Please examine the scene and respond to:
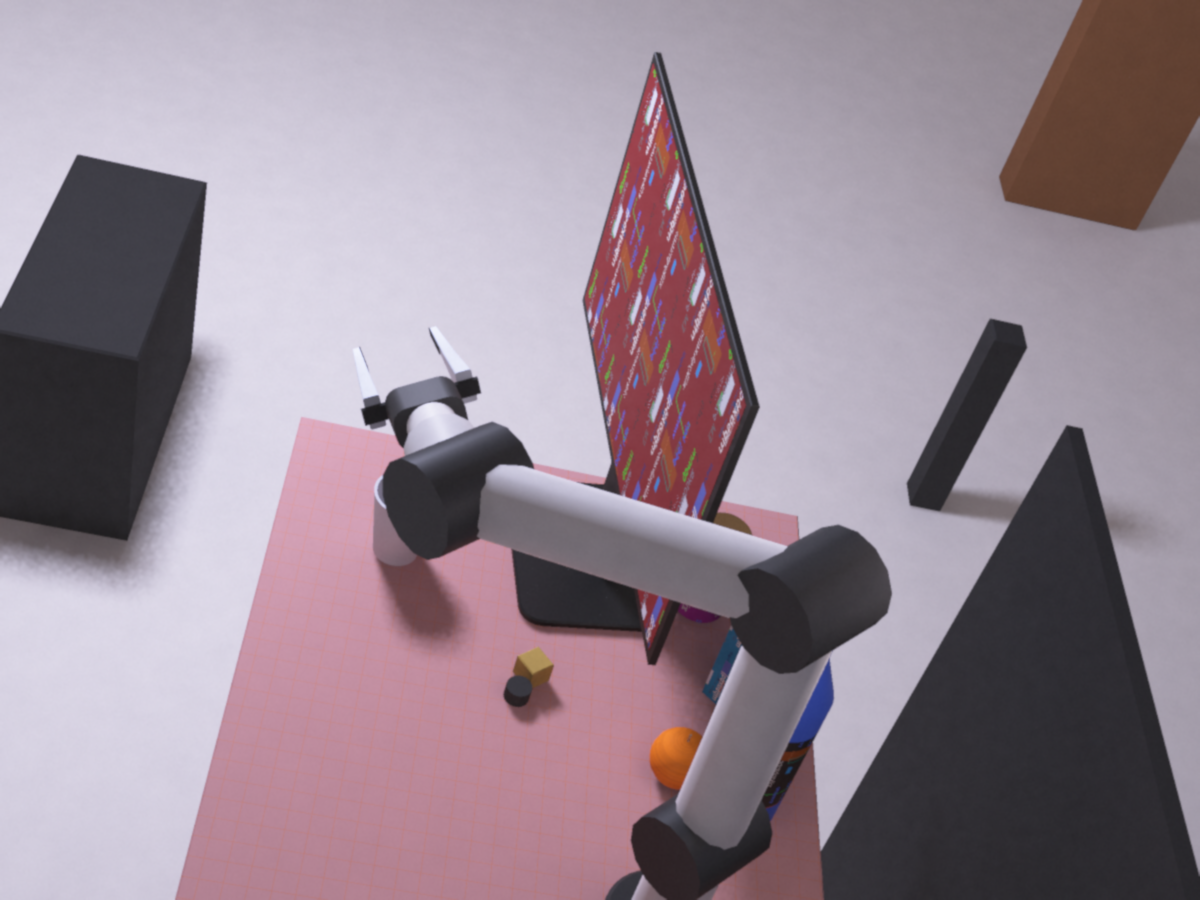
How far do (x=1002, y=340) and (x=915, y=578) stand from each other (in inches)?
19.94

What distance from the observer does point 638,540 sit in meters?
1.24

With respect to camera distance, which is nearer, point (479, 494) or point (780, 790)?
point (479, 494)

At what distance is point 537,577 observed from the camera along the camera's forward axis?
72.40 inches

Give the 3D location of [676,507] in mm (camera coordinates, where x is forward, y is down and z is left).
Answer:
(1549, 53, -71)

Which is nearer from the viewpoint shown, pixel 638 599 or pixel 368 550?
pixel 638 599

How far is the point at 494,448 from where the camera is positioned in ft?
4.24

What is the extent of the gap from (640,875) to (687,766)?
0.13 meters

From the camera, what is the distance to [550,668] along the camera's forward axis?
1731 millimetres

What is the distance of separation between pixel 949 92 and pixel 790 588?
12.903 feet

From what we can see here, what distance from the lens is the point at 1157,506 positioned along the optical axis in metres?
3.67

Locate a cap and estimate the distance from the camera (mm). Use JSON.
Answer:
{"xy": [517, 691], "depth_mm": 1707}

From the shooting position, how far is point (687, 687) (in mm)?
1788

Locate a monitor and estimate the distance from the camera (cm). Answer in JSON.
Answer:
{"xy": [654, 370], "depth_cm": 165.9}

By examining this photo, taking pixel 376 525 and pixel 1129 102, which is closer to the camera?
pixel 376 525

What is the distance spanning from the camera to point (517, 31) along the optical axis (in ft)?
14.81

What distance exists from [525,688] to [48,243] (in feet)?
4.86

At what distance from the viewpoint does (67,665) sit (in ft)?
8.86

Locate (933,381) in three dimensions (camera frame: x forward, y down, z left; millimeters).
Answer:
(3807, -157, -762)
